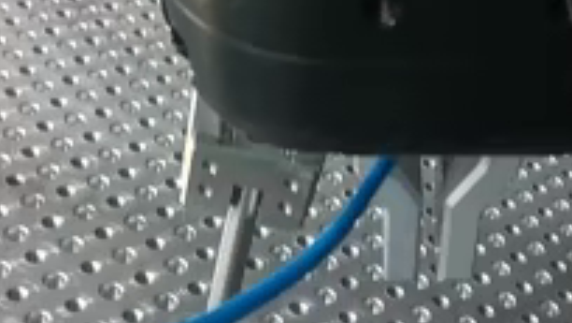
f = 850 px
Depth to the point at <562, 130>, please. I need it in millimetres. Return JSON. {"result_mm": 89}
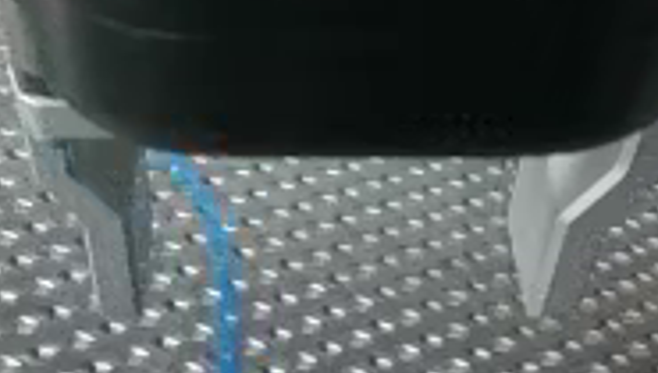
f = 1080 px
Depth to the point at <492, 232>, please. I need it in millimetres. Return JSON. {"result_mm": 496}
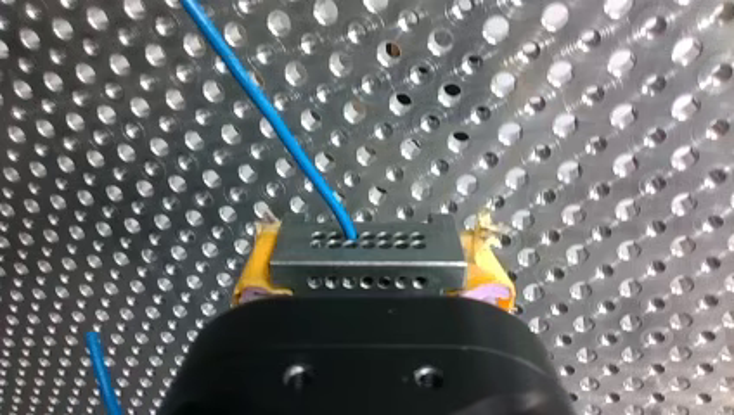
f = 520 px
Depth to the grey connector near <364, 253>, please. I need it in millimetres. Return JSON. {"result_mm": 113}
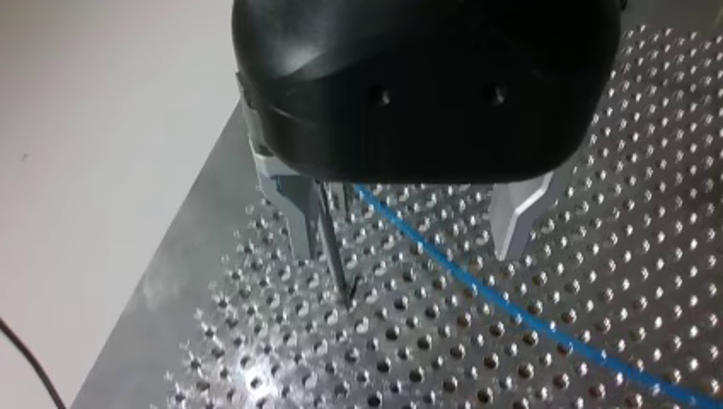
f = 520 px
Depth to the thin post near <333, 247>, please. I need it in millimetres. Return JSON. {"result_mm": 290}
